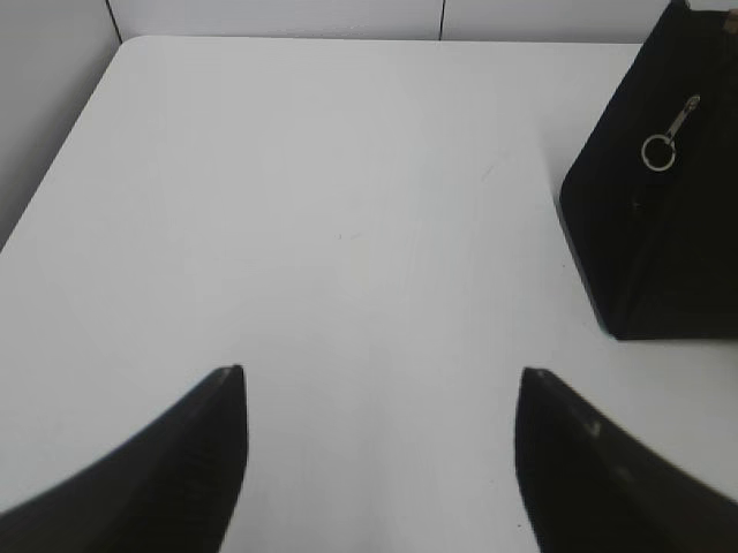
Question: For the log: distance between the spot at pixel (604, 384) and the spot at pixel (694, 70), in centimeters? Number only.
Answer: 19.2

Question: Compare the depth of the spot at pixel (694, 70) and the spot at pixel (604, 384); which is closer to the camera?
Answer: spot at pixel (694, 70)

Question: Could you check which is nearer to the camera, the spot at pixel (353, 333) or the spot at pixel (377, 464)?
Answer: spot at pixel (377, 464)

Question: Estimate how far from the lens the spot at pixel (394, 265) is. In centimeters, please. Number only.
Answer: 42.6

